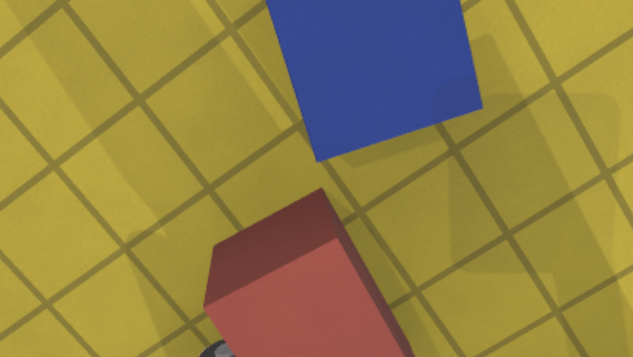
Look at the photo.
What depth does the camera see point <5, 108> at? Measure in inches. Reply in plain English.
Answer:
It's roughly 6.4 in from the lens.
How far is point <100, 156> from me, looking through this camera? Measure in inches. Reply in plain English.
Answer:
It's about 6.6 in away.
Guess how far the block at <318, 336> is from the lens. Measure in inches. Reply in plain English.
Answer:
Maybe 5.7 in.
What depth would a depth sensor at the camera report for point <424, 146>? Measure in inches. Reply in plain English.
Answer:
Looks like 6.9 in.
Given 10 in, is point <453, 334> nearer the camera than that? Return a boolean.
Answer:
True
